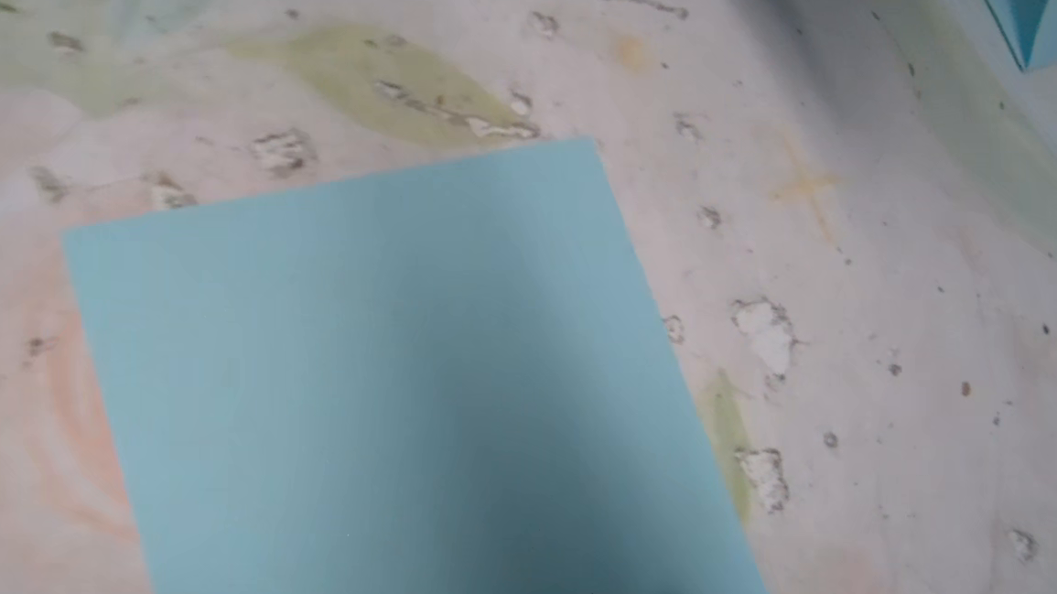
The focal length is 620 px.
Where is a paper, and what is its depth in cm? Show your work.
Position in the image: (454, 570)
Endpoints: (151, 577), (702, 432)
Apparent span = sqrt((702 - 151)^2 + (577 - 432)^2) = 570 px
Real span: about 11.9 cm
Depth = focal length * real span / apparent span = 620 * 11.9 / 570 = 12.9 cm
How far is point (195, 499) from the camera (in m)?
0.106
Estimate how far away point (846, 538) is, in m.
0.156
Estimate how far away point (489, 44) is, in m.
0.152
